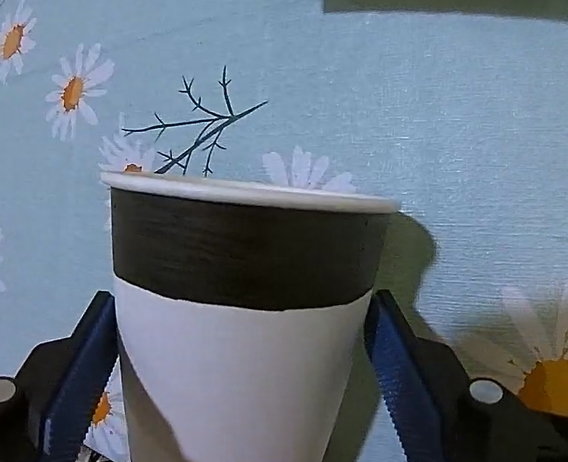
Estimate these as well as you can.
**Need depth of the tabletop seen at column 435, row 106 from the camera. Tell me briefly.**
It's roughly 134 millimeters from the lens.

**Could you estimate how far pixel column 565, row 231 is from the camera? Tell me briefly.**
Its depth is about 114 millimeters.

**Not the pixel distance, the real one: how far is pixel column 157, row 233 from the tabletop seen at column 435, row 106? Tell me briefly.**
Somewhere around 94 millimeters.

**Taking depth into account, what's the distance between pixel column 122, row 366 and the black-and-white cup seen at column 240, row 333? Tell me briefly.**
Approximately 38 millimeters.

